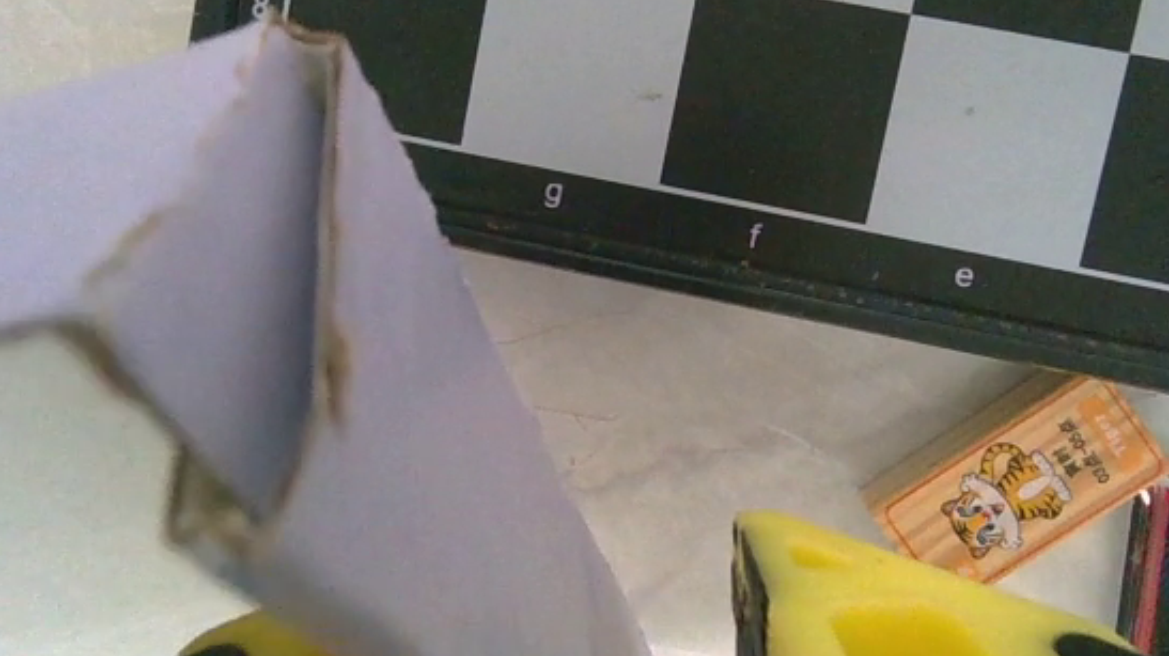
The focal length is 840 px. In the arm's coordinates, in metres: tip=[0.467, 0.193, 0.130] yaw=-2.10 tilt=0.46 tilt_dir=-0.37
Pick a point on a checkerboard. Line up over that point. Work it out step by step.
Checkerboard: pixel (840, 9)
Spot straight below the gripper: (680, 379)
Gap right in the picture ≈ 0.033 m
Gap up in the picture ≈ 0.077 m
Picture right, in the arm's axes = (cos(yaw), sin(yaw)) = (cos(-2.10), sin(-2.10)) = (-0.505, -0.863)
Picture up, in the arm's axes = (-sin(yaw), cos(yaw)) = (0.863, -0.505)
Move = gap right * picture right + gap up * picture up = 0.033 * (-0.505, -0.863) + 0.077 * (0.863, -0.505) = (0.050, -0.067) m
Goal = tip + move = (0.467, 0.193) + (0.050, -0.067) = (0.517, 0.126) m
Distance to move = sqrt(0.050^2 + (-0.067)^2) = 0.084 m
Lined up before the move (within 0.02 m)? 0.084 >= 0.02, so no
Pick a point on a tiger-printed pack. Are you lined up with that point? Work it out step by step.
Tiger-printed pack: pixel (1058, 449)
Spot straight below the gripper: (680, 379)
Gap right in the picture ≈ 0.083 m
Gap up in the picture ≈ -0.013 m
Picture right, in the arm's axes = (cos(yaw), sin(yaw)) = (cos(-2.10), sin(-2.10)) = (-0.505, -0.863)
Picture up, in the arm's axes = (-sin(yaw), cos(yaw)) = (0.863, -0.505)
Move = gap right * picture right + gap up * picture up = 0.083 * (-0.505, -0.863) + (-0.013) * (0.863, -0.505) = (-0.053, -0.065) m
Goal = tip + move = (0.467, 0.193) + (-0.053, -0.065) = (0.414, 0.128) m
Distance to move = sqrt((-0.053)^2 + (-0.065)^2) = 0.084 m
Lined up (within 0.02 m)? 0.084 >= 0.02, so no
